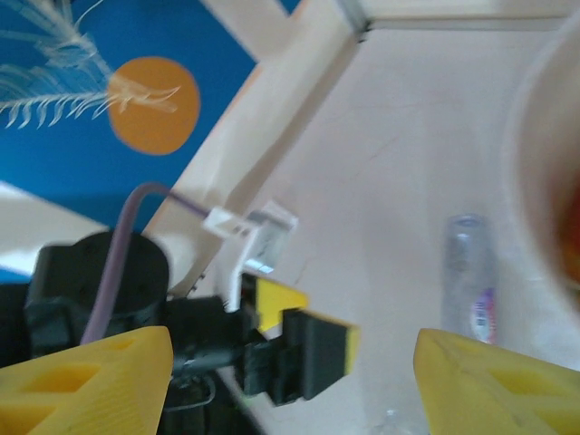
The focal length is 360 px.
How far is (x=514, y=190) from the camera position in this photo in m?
0.159

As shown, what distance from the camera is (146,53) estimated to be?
560 millimetres

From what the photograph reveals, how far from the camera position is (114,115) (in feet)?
1.861

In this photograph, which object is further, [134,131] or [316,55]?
[316,55]

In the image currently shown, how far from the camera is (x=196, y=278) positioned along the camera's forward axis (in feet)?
2.454

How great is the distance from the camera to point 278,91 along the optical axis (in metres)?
0.739

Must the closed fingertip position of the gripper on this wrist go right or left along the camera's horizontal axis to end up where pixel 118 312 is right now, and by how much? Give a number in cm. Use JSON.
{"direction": "left", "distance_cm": 8.7}

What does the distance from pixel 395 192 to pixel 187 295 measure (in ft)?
1.553

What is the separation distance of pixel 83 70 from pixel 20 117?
0.110 metres

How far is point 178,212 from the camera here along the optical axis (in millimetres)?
706

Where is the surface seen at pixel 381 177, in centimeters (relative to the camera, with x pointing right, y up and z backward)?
(14.8, 6.4, -56.8)

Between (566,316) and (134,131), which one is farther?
(134,131)

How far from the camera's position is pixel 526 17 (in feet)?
1.775

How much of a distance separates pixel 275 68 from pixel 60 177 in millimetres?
440

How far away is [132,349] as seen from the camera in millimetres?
76

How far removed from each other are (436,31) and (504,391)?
0.713 meters

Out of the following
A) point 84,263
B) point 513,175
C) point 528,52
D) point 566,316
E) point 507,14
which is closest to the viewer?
point 566,316

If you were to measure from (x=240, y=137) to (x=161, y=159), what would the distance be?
0.545 feet

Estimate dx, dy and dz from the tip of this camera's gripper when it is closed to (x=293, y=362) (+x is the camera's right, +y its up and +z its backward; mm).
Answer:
(2, -67, -153)

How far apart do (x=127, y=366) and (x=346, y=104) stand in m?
0.678

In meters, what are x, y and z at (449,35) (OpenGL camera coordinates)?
(0.278, 0.315, -0.611)

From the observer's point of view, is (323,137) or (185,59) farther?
(323,137)

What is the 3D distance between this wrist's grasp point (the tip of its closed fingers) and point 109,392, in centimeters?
4.5

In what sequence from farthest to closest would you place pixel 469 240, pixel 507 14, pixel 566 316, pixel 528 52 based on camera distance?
pixel 507 14
pixel 528 52
pixel 469 240
pixel 566 316

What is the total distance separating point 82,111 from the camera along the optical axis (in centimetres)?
53.8

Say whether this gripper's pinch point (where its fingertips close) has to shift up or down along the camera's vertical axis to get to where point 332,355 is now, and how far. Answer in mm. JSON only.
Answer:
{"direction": "down", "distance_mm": 64}

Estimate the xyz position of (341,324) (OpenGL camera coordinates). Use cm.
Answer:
(3.8, -7.7, -25.4)
